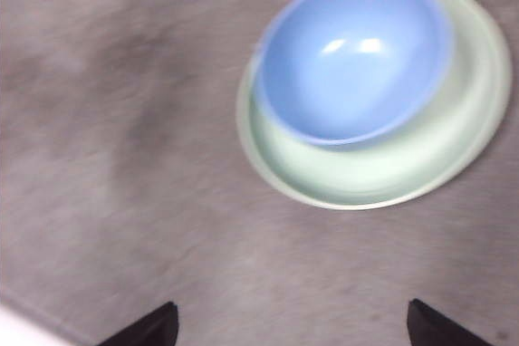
* **closer object to fingertips the green plate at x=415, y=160 vs the blue bowl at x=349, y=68:** the green plate
